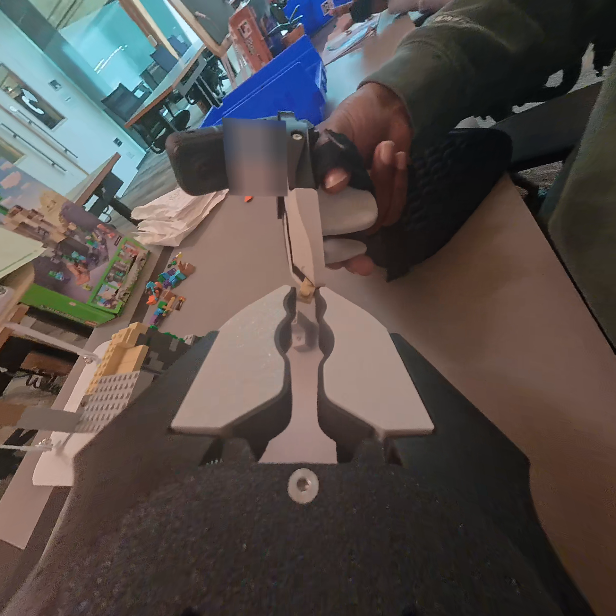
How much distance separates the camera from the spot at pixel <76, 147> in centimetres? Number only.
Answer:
429.7
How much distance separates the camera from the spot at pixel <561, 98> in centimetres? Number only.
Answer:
31.0
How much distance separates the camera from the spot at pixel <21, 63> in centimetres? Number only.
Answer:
389.9
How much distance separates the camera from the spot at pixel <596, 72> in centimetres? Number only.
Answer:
65.7
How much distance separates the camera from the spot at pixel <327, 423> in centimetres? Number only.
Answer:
7.3
